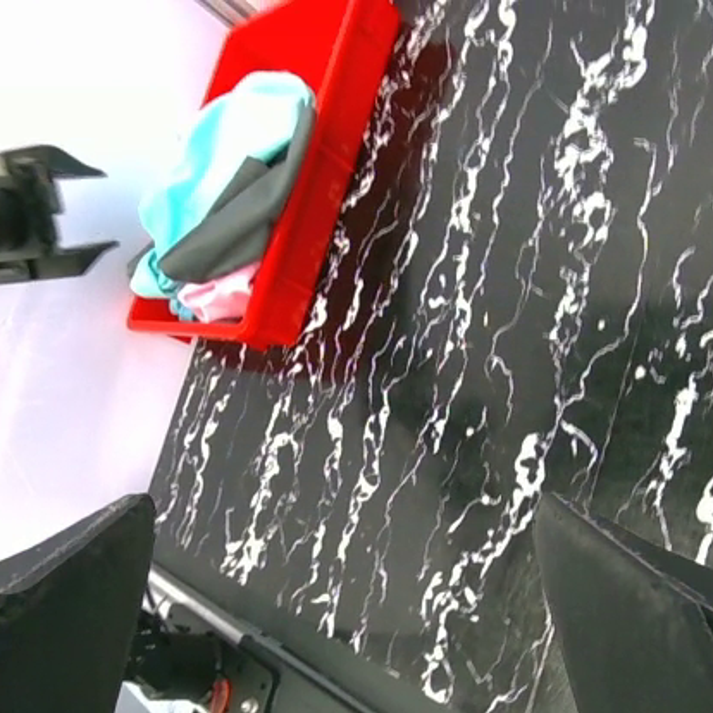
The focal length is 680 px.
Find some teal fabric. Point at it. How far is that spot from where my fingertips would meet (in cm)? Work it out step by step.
Where the fingertips would meet: pixel (341, 508), depth ~ 14.9 cm
Teal fabric: pixel (248, 121), depth ~ 71.2 cm
Ahead = object depth - fingertip depth = 71.2 - 14.9 = 56.3 cm
Right of the fingertips ~ -10.5 cm
Down from the fingertips ~ -33.7 cm
Total distance = sqrt(ahead**2 + right**2 + down**2) = sqrt(56.3**2 + (-10.5)**2 + (-33.7)**2) = 66.5 cm
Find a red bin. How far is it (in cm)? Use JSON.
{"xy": [360, 38], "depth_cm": 71.7}
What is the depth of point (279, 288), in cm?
69.1
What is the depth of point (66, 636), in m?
0.104
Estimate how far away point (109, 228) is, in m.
0.850
